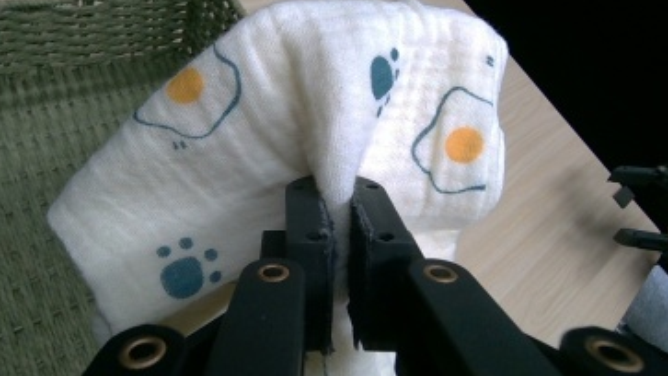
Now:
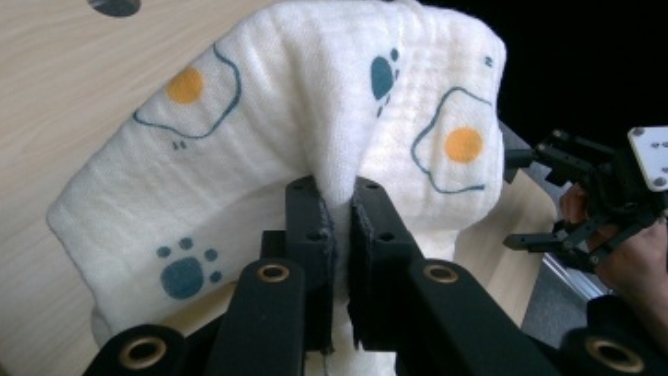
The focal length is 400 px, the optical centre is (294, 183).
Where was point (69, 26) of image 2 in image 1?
hidden
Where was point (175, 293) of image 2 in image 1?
moved
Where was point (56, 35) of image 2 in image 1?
hidden
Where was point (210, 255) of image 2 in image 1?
moved
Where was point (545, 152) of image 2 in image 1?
[667, 174]
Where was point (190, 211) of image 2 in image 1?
moved
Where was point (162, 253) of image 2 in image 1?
moved
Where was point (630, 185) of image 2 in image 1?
out of view
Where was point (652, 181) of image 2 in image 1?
out of view
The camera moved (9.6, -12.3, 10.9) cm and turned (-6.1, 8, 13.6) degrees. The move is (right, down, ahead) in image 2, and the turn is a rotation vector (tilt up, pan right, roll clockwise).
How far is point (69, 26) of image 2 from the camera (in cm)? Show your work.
Same point in image 1: hidden, so can't triangulate
Depth ≈ 35.9 cm
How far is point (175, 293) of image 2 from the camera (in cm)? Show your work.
Same point in image 1: it moved, so can't triangulate
Depth ≈ 12.3 cm
